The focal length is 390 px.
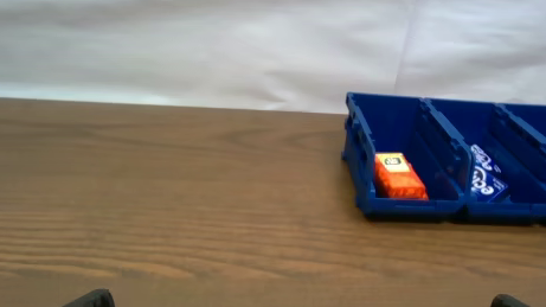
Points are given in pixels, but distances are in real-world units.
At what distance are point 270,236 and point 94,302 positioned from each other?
0.911 feet

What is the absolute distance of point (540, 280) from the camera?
0.323 meters

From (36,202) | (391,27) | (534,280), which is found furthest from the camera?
(391,27)

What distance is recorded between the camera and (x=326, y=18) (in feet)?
1.799

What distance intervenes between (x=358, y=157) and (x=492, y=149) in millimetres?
194

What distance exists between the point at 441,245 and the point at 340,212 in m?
0.104

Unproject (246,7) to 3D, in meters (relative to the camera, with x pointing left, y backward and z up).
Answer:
(0.035, -0.543, 0.200)

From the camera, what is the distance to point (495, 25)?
1.812 ft

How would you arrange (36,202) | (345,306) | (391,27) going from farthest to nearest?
1. (391,27)
2. (36,202)
3. (345,306)

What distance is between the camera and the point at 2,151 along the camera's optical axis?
47.5 cm

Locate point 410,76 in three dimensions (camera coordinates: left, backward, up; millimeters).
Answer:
(-213, -589, 119)

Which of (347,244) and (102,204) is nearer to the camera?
(347,244)

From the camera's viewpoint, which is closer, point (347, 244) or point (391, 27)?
point (347, 244)

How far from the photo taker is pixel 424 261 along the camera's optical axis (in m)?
0.341

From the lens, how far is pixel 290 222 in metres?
0.382

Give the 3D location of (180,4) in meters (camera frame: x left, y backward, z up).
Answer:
(0.125, -0.542, 0.203)

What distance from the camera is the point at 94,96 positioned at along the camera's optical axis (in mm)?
610

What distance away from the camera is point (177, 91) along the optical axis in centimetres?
60.5

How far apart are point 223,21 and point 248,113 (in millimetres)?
137

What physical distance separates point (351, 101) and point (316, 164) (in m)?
0.090

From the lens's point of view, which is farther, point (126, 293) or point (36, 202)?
point (36, 202)

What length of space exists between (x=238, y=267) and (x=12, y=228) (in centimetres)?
21.3

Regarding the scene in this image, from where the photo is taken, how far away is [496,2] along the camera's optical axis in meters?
0.537
